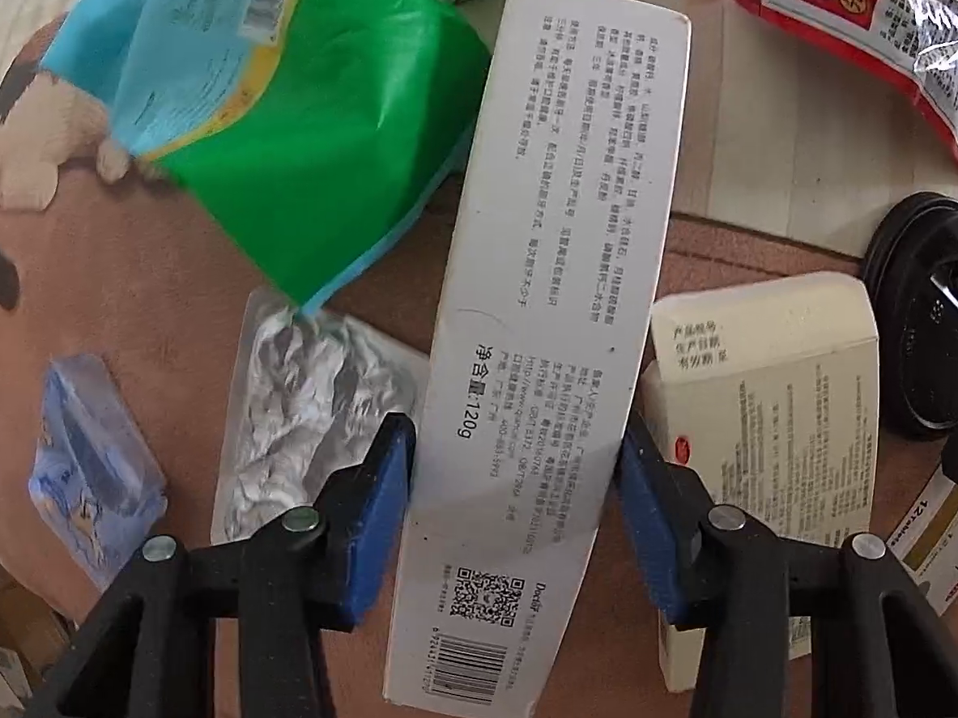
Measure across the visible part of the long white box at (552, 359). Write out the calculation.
Real span ≈ 4.1 cm
Opposite edges: (434, 335), (634, 377)
Apparent span = √((634 - 434)² + (377 - 335)²) = 204 px
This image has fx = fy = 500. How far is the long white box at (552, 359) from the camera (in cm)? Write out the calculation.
Depth = focal length · real span / apparent span = 500 · 4.1 / 204 = 10.0 cm
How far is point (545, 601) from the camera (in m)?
0.100
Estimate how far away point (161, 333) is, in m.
0.165
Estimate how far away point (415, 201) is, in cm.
12.4
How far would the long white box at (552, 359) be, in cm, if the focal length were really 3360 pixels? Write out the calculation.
Depth = focal length · real span / apparent span = 3360 · 4.1 / 204 = 67.5 cm
